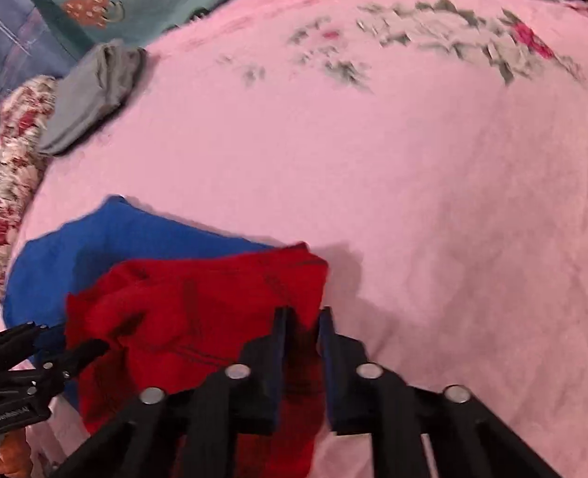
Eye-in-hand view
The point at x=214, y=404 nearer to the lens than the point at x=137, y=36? Yes
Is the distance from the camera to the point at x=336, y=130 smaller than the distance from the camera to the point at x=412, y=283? No
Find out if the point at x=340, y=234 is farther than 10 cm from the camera Yes
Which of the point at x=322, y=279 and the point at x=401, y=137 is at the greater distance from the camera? The point at x=401, y=137
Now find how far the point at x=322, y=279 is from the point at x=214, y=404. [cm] Approx. 8.0 cm
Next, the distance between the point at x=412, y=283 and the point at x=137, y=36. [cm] Approx. 72.1 cm
